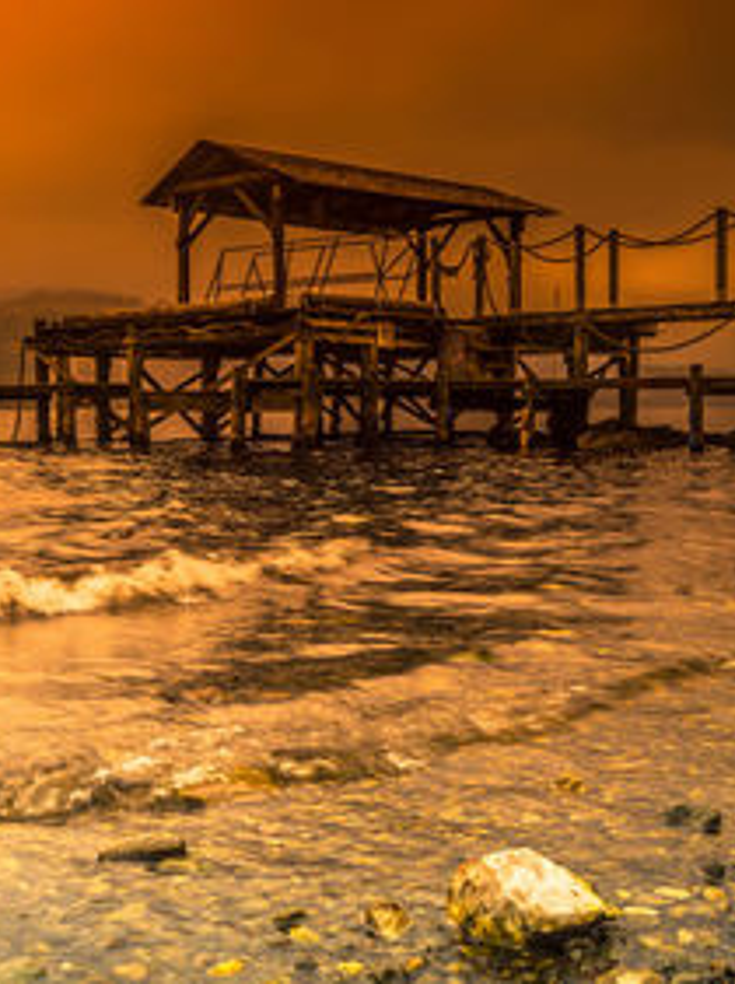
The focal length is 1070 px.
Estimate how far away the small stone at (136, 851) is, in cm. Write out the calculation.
Endpoints: (96, 855), (188, 849)
Real size ≈ 27.1 cm
Size in pixels = √((188 - 96)² + (855 - 849)²) = 92 px
Distance from the camera = focal length · real size / size in pixels = 1070 · 27.1 / 92 = 315.2 cm
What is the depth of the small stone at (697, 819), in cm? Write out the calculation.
Endpoints: (663, 812), (723, 825)
Real size ≈ 19.1 cm
Size in pixels = √((723 - 663)² + (825 - 812)²) = 61 px
Distance from the camera = focal length · real size / size in pixels = 1070 · 19.1 / 61 = 335.0 cm
